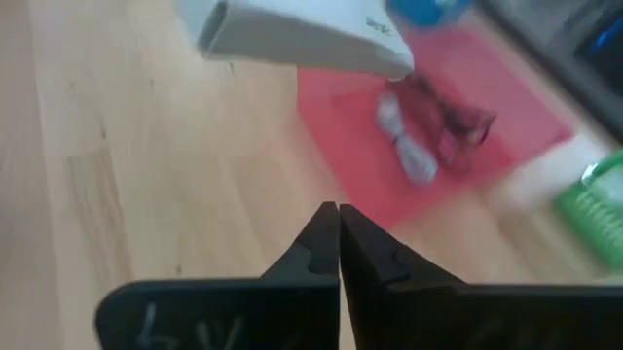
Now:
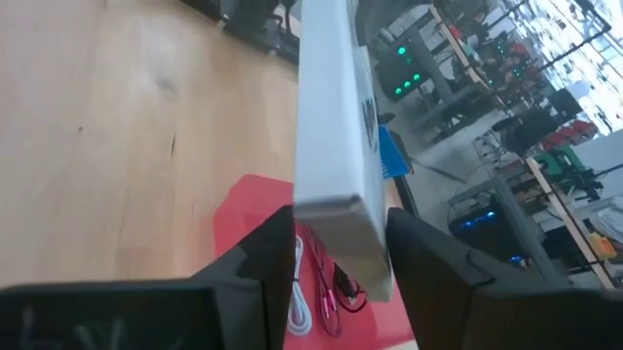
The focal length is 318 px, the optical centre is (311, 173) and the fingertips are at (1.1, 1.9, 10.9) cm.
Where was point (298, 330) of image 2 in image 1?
[422, 175]
